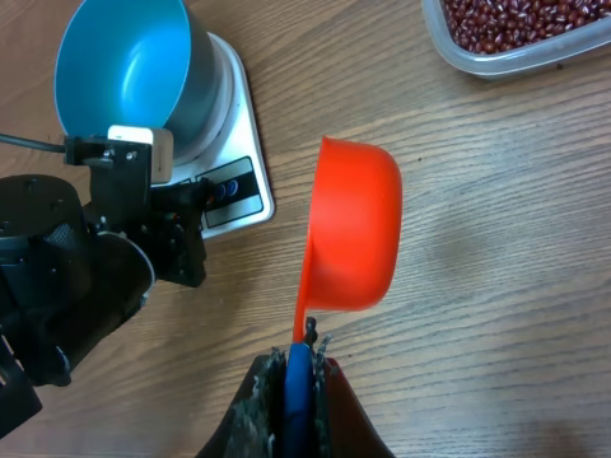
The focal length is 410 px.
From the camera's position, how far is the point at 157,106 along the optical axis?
0.428m

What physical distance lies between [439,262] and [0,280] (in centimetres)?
29.6

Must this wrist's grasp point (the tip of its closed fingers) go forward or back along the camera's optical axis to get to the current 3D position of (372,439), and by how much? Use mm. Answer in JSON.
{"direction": "back", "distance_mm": 35}

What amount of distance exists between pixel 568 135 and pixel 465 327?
0.543ft

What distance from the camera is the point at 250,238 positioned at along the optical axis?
416 mm

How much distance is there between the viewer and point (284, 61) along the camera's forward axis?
411mm

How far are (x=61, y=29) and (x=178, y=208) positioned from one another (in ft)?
1.350

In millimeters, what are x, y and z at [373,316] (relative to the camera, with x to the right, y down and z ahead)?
(59, 76, 359)

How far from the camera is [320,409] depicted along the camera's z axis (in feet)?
0.229

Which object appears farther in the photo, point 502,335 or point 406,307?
point 406,307

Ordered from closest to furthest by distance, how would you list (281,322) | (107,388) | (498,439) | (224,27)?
(498,439)
(281,322)
(224,27)
(107,388)

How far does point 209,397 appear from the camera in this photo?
42.5 centimetres

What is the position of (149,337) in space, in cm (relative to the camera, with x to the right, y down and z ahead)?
(-17.4, 12.2, 46.2)

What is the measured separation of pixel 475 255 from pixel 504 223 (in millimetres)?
33

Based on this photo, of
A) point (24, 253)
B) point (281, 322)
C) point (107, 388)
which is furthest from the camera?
point (107, 388)

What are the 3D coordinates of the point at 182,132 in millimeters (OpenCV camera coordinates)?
(-109, -85, 367)

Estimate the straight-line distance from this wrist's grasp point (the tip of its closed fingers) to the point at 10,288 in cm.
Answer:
19.9

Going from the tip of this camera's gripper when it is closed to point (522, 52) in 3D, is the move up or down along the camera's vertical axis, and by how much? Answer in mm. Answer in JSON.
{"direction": "up", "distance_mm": 145}

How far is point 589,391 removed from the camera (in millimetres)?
290

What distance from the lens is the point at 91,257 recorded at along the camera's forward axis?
0.817ft

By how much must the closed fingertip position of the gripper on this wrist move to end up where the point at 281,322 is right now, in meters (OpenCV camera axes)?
(-0.023, 0.055, 0.300)

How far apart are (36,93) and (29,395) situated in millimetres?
489

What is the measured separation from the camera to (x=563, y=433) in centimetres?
29.5

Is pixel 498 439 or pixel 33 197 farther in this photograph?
pixel 498 439

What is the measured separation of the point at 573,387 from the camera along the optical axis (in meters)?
0.294

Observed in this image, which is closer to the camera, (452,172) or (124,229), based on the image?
(124,229)

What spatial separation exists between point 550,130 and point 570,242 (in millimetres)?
86
